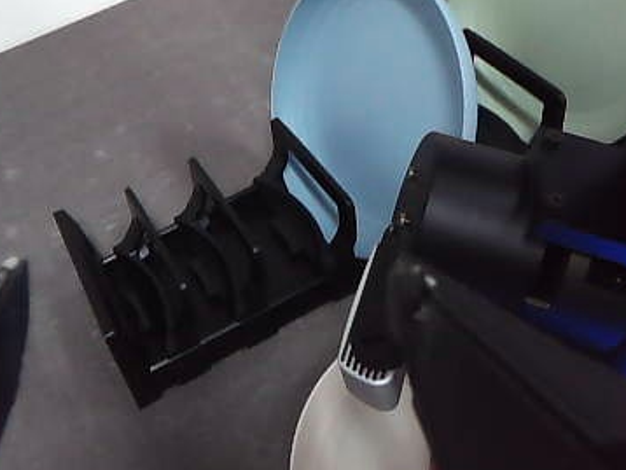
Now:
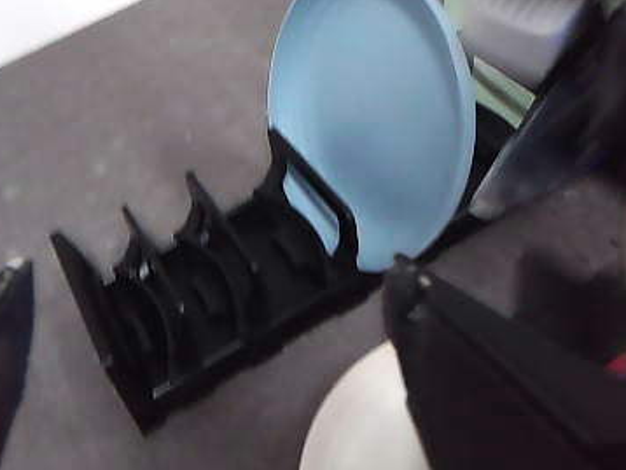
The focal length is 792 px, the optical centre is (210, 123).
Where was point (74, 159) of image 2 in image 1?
[75, 144]
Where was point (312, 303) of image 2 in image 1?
[308, 287]
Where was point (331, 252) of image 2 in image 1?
[329, 239]
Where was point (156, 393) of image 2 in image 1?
[153, 368]
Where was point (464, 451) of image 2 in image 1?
on the gripper
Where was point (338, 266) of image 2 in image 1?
[335, 253]
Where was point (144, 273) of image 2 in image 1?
[144, 254]
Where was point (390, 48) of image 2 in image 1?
[395, 44]
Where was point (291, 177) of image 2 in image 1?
[291, 167]
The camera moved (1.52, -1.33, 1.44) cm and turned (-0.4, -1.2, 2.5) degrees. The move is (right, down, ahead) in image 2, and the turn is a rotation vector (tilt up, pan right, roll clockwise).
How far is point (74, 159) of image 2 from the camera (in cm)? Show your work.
Match in image 1: (75, 144)
Lens distortion: small
Without the rotation = (75, 144) rotated by (0.4, 1.2, -2.5) degrees = (93, 144)
Parallax in x = 93 - 74 = 19 px
Pixels from centre = 93 - 210 = -117 px
Depth = (focal length * move right - pixels from centre * move ahead) / parallax = (792 * 1.52 - (-117) * 1.44) / 19 = (1203.84 - (-168.48)) / 19 = 1372.32 / 19 = 72.2 cm
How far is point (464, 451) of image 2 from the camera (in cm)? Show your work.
Match in image 1: it moves with the camera, so can't triangulate
Estimated depth ≈ 10.2 cm
